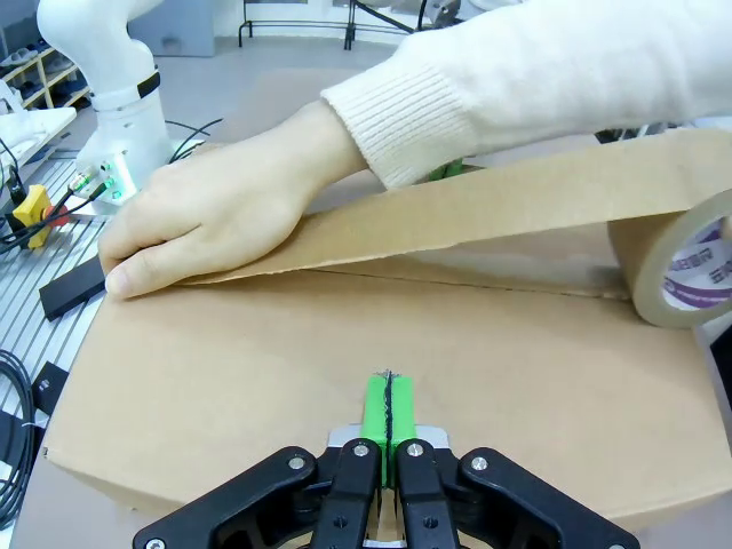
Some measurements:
Which is closer to where the photo was taken from, the spot at (128, 455) or the spot at (305, 53)?
The spot at (128, 455)
what depth is the spot at (259, 41) at
No need to be exact.
3.4 m
Give me the range from the camera to the spot at (344, 22). No need to be exact.
3.4 m
